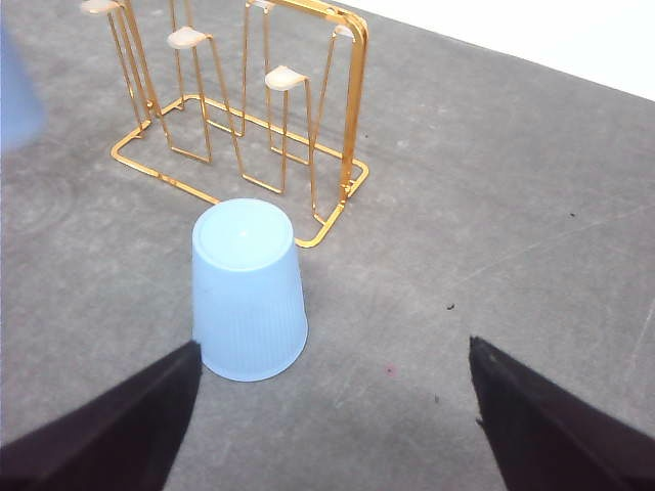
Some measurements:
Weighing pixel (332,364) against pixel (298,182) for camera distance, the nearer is pixel (332,364).
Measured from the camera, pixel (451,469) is 29.5 cm away.
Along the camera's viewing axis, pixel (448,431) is 31.0 cm out.
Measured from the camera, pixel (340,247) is 40.5 cm away.
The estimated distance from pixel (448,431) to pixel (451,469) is 2.3 cm.
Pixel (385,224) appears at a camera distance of 42.7 cm.
